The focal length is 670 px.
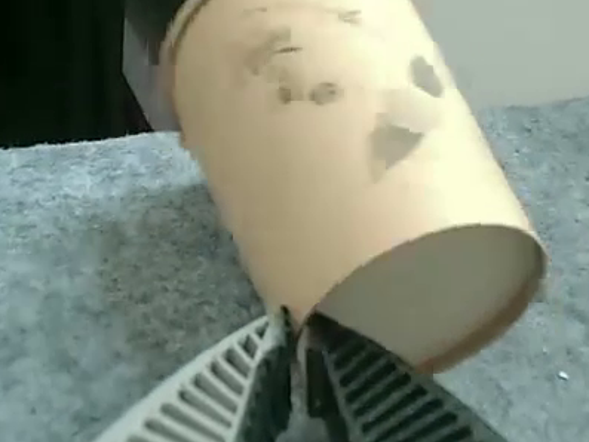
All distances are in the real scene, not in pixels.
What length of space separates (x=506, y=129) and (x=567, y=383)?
109 mm

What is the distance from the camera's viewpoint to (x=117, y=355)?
5.55 inches

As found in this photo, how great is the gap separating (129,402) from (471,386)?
74mm

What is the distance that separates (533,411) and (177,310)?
83 millimetres

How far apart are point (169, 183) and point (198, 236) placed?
21mm

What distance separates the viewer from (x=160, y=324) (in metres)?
0.148

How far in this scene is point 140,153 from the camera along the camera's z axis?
187 mm

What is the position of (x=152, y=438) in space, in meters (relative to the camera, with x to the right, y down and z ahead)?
(-0.019, 0.029, 0.093)

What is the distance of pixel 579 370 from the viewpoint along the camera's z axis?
163 millimetres

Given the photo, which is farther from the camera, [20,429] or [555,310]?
[555,310]

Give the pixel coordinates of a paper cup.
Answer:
[334,132]

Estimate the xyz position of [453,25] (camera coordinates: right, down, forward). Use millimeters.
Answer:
(112, -138, 465)

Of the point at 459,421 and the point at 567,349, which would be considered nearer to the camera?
the point at 459,421

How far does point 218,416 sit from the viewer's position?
3.83 inches

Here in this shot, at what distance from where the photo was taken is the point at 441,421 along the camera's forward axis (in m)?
0.094

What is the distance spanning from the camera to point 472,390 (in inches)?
5.98

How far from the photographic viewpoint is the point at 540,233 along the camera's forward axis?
199 millimetres

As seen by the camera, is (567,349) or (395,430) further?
(567,349)
